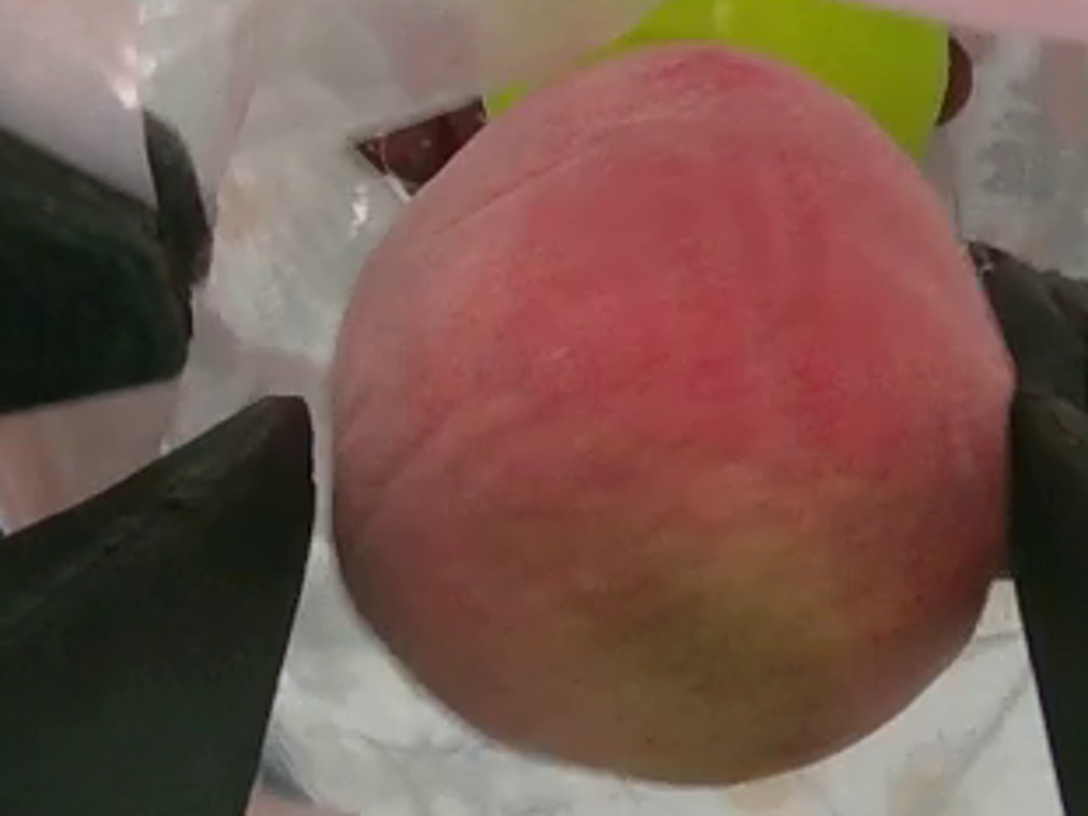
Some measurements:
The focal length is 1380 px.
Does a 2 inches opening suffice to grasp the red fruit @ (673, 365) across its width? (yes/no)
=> No.
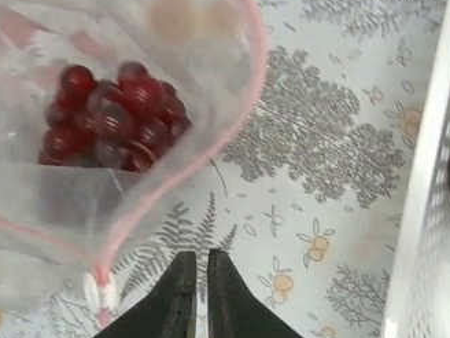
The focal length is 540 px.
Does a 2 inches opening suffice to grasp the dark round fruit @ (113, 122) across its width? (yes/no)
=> Yes.
